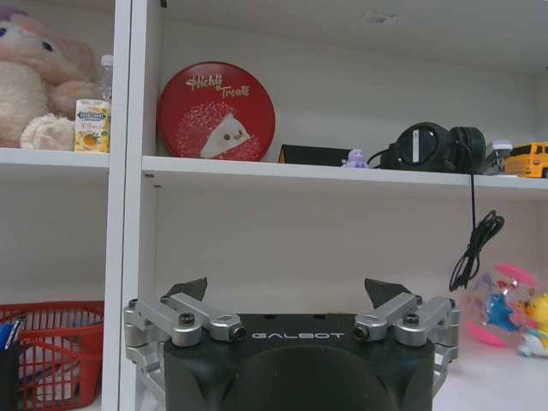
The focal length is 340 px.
Need the closer of point (402, 154) and point (248, 29) to the camera.
=> Point (402, 154)
between point (507, 242) and point (221, 264) which is further from camera
=> Point (507, 242)
Has point (275, 104) got more than 1000 millimeters of space between it and the camera? (yes/no)
=> No
What's the camera depth reading for point (166, 29)?
=> About 662 millimeters
